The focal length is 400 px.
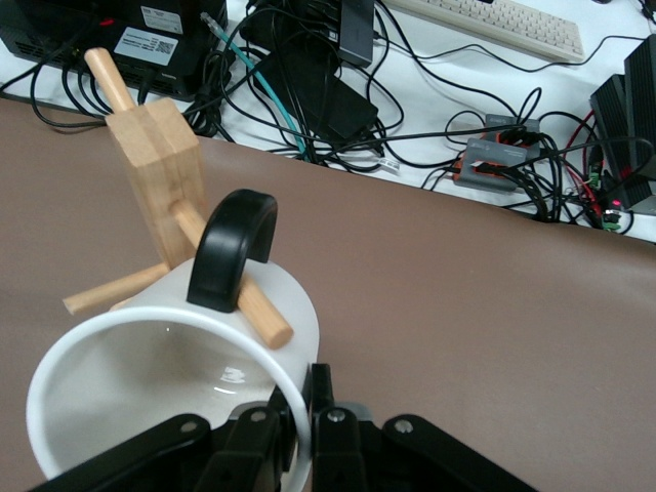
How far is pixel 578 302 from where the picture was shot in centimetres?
54.9

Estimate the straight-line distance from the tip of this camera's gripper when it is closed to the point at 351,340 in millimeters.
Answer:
315

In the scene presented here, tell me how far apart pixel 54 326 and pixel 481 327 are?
1.637 ft

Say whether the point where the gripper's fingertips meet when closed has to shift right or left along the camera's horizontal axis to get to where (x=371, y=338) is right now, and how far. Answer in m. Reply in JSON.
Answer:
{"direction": "right", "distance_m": 0.059}

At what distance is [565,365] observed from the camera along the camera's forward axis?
509 millimetres

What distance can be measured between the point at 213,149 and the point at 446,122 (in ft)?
1.217

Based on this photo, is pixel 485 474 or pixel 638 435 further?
pixel 638 435

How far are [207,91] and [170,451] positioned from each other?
1.790ft

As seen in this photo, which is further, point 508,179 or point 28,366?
point 508,179

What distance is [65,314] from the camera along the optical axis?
0.431 m

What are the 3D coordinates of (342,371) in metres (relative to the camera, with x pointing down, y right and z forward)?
(0.140, 0.013, 0.459)

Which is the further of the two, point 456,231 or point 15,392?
point 456,231

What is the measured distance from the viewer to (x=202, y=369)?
0.212m

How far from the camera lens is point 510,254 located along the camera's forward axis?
0.561m

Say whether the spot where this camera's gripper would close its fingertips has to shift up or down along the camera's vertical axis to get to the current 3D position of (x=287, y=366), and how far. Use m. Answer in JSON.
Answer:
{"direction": "up", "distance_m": 0.024}

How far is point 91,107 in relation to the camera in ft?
1.746

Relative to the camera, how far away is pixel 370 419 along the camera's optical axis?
0.453ft

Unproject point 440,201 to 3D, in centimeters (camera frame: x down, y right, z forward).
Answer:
(-7.1, 15.8, 57.5)

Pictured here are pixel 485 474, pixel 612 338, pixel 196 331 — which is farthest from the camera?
pixel 612 338

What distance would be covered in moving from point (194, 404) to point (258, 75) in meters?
0.474

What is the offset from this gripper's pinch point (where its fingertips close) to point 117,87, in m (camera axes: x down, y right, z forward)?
(-0.138, -0.089, 0.018)

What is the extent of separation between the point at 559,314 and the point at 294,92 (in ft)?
1.554

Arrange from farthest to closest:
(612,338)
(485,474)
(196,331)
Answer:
(612,338), (196,331), (485,474)

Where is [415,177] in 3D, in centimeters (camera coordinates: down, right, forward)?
(-10.8, 12.5, 59.1)

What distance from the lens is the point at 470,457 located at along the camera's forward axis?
9.9cm

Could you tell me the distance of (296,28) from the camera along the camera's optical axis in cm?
61.0

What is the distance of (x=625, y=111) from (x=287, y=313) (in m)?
0.741
